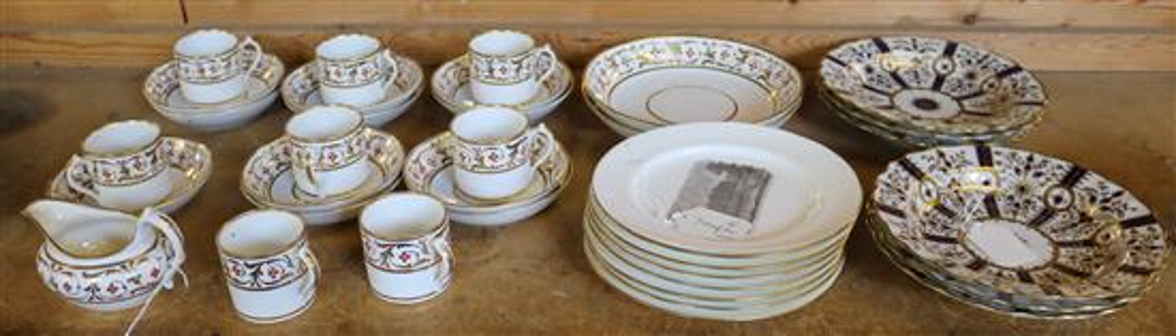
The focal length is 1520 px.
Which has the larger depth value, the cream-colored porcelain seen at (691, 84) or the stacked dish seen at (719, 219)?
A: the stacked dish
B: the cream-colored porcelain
B
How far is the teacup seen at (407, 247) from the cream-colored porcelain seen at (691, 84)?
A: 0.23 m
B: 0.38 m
B
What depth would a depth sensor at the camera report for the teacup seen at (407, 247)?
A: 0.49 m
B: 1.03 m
B
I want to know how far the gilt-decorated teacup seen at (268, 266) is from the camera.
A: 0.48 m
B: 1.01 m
B
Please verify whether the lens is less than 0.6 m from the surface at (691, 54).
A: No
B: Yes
A
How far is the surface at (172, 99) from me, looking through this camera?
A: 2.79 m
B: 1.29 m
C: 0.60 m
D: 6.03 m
B
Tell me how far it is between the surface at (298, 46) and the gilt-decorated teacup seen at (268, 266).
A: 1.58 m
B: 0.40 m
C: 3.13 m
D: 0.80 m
B
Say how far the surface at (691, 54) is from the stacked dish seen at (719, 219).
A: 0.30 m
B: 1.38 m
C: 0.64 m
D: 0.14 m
A
